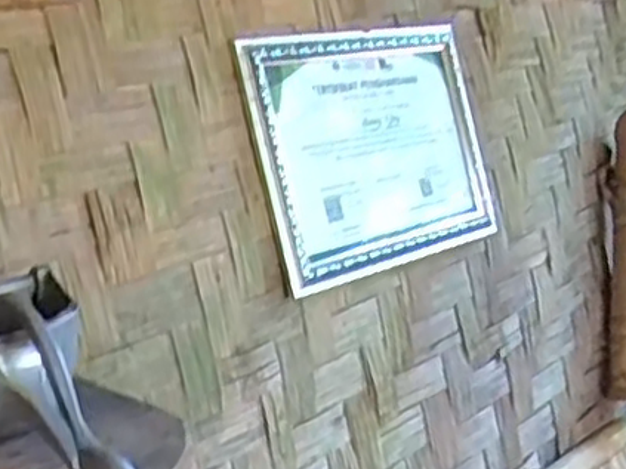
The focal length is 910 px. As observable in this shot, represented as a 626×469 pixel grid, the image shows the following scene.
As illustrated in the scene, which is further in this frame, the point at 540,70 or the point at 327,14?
the point at 540,70

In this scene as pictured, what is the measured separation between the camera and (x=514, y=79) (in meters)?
1.239

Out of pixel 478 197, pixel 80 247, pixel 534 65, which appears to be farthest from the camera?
pixel 534 65

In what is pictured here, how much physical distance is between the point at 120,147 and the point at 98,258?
0.100 meters

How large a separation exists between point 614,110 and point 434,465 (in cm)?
65.3

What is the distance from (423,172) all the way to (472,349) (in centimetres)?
22.4

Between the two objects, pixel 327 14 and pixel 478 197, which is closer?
pixel 327 14

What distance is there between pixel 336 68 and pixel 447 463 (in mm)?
471

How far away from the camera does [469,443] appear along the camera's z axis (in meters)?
1.089

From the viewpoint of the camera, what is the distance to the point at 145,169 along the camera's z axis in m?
0.809

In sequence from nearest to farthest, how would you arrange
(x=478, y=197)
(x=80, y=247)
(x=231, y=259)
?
(x=80, y=247), (x=231, y=259), (x=478, y=197)

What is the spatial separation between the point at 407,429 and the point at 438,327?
126mm

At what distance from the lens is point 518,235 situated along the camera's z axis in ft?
3.895

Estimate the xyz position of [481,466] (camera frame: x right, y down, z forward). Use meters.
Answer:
(0.203, 0.279, 1.096)

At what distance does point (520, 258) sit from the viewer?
1.188 meters

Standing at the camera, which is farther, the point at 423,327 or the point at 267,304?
the point at 423,327

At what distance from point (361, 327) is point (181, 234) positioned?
25.0 centimetres

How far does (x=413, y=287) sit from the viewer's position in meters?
1.033

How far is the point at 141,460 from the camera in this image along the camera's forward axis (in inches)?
23.17

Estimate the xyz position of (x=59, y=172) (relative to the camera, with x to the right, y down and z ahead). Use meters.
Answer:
(-0.208, -0.051, 0.751)

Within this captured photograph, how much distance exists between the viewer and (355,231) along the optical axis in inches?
37.92

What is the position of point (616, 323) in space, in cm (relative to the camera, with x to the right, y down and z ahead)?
(44.2, 12.9, 133.4)

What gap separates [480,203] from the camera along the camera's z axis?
1125 mm
